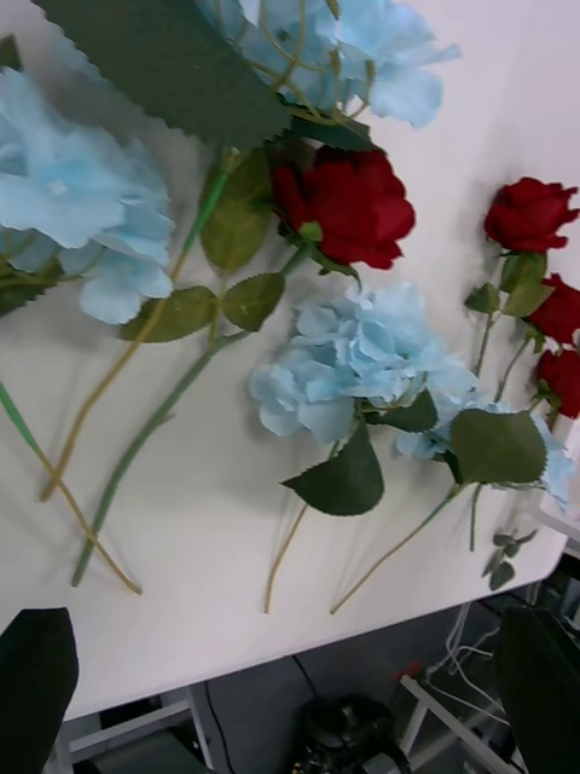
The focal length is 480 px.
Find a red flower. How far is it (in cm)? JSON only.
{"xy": [363, 206], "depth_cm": 25.4}
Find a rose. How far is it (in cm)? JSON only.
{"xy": [562, 375], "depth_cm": 62.2}
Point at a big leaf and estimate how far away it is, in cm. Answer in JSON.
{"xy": [355, 479], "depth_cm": 29.7}
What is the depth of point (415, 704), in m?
2.674
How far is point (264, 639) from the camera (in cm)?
43.6
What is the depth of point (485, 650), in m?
3.203
